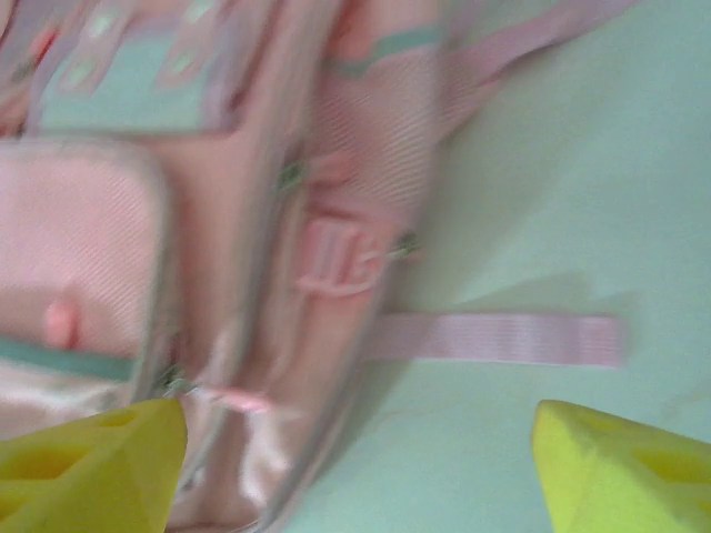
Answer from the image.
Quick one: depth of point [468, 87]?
23 centimeters
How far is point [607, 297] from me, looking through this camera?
22 centimeters
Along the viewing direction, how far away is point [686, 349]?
21 centimeters
